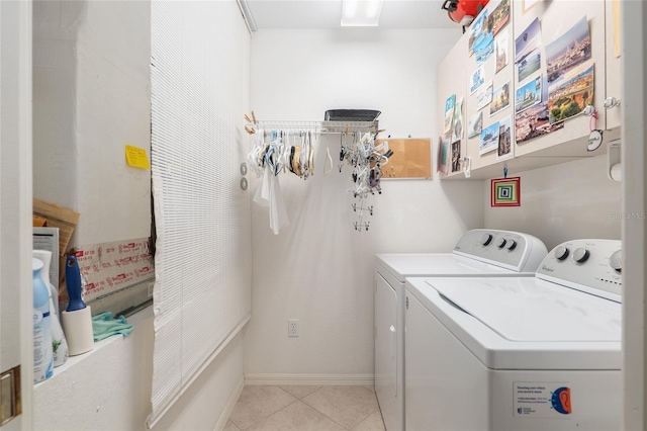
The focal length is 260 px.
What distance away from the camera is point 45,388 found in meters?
0.54

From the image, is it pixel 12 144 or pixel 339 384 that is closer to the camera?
pixel 12 144

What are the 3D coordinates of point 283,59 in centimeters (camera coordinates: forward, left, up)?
(192, 30, 118)

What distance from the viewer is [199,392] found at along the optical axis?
1.25 meters

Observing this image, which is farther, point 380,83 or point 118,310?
point 380,83

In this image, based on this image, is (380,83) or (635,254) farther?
(380,83)

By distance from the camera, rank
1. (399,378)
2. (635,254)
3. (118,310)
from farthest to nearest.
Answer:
(399,378) > (118,310) > (635,254)

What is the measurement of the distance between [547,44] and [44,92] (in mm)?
1602

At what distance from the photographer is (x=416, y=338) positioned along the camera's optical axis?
3.18ft

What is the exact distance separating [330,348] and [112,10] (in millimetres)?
2124

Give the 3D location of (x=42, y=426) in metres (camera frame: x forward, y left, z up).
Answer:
(0.53, 0.59, -0.44)

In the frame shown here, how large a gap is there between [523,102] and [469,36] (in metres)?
0.64

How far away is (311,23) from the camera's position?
73.3 inches

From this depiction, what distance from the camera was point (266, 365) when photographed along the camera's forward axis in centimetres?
190

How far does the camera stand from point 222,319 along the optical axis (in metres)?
1.39

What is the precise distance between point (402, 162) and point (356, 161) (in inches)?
18.9

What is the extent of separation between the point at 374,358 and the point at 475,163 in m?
1.49

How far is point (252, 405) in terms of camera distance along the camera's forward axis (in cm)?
168

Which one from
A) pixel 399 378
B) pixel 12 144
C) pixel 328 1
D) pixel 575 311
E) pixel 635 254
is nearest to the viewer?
pixel 635 254

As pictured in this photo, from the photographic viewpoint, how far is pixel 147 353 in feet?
2.88

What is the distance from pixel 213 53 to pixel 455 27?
5.70ft

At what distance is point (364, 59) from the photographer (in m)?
1.91

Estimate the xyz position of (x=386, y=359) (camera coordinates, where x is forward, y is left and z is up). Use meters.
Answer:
(1.43, -0.35, -0.81)
